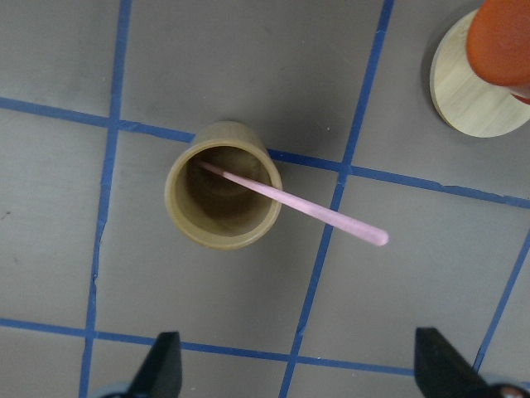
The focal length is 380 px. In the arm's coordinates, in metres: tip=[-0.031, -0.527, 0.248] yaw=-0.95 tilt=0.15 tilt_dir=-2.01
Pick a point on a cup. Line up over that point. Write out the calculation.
Cup: pixel (224, 215)
Where the gripper would land: (260, 200)
Offset right in the picture ≈ -0.036 m
Offset up in the picture ≈ 0.005 m (measured in the arm's xy plane; from this camera angle, the point appears below the landing spot)
Picture right, in the arm's axes = (cos(yaw), sin(yaw)) = (cos(-0.95), sin(-0.95)) = (0.582, -0.813)
Picture up, in the arm's axes = (-sin(yaw), cos(yaw)) = (0.813, 0.582)
Move = offset right * picture right + offset up * picture up = -0.036 * (0.582, -0.813) + 0.005 * (0.813, 0.582) = (-0.017, 0.032) m
Target = tip + move = (-0.031, -0.527) + (-0.017, 0.032) = (-0.048, -0.495) m
Length of the move = sqrt((-0.017)^2 + 0.032^2) = 0.036 m
Lined up before moving (within 0.02 m)? 0.036 >= 0.02, so no
